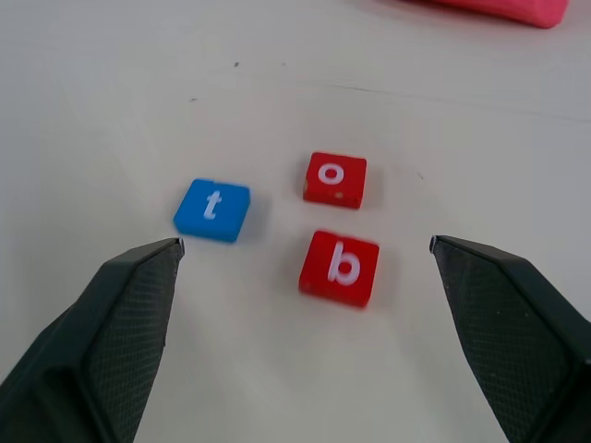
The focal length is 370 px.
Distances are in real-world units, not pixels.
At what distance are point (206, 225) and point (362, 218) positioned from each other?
0.080m

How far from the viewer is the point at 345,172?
0.649 feet

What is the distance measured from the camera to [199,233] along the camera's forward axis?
179 mm

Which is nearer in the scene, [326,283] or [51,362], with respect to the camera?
[51,362]

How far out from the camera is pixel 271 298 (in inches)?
6.43

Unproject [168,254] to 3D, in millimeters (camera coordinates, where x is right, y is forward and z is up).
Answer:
(-31, 93, -9)

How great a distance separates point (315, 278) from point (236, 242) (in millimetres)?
46

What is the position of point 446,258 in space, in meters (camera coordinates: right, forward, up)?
(0.042, 0.097, -0.010)

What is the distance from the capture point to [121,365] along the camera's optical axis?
0.217ft

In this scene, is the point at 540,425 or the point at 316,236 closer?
the point at 540,425

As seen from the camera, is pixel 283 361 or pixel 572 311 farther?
pixel 283 361

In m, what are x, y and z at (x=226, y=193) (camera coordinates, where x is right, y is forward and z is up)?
(-0.033, 0.189, 0.014)

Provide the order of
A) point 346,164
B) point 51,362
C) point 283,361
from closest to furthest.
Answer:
point 51,362
point 283,361
point 346,164

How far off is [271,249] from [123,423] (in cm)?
11.7

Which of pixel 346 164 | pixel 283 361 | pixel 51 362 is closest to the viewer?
pixel 51 362

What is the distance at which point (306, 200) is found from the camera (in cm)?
19.6

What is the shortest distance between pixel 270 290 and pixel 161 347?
0.267 feet

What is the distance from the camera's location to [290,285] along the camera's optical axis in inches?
6.60

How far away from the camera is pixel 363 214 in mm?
192

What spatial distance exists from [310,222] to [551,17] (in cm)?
27.7

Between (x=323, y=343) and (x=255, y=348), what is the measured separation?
0.028 m

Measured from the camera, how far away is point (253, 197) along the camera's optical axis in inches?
7.81

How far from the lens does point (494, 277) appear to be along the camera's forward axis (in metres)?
0.074
